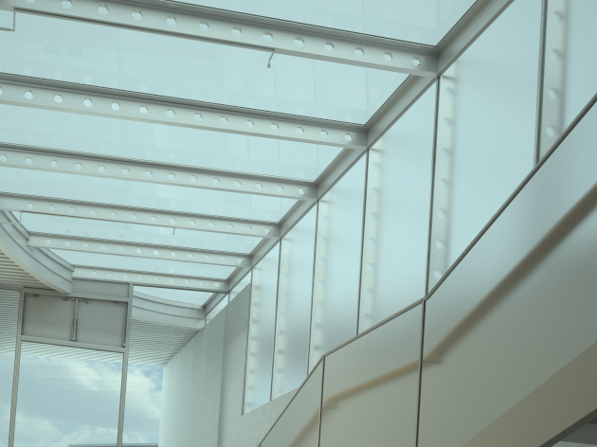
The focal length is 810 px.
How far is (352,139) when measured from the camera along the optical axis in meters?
10.4

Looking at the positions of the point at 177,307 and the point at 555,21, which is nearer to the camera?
the point at 555,21

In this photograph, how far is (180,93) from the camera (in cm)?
959

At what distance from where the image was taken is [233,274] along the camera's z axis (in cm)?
1610

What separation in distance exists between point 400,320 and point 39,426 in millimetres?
11490

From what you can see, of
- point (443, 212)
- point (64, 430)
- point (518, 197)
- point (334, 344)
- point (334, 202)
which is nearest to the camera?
point (518, 197)

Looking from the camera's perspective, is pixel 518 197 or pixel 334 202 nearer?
pixel 518 197

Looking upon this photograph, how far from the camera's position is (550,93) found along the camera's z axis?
6.86m

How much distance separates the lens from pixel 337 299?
1044 cm

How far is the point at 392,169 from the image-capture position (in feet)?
31.4

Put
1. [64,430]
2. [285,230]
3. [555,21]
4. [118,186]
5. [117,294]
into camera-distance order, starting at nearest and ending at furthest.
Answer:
[555,21] → [118,186] → [285,230] → [64,430] → [117,294]

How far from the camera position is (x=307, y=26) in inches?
333

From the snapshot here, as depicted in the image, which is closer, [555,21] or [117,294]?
[555,21]

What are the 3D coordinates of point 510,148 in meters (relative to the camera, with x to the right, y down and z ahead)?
(1.71, -0.55, 7.23)

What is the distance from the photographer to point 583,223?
11.0ft

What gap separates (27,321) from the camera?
15101mm

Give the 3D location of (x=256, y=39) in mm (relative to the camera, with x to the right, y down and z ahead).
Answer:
(-402, -1582, 8358)

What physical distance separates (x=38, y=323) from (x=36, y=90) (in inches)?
272

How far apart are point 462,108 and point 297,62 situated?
182 cm

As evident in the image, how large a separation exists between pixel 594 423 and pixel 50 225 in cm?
1164

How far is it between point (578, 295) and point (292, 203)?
953cm

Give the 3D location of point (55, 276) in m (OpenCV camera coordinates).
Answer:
(-4.40, 0.89, 14.97)

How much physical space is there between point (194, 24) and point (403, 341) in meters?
4.52
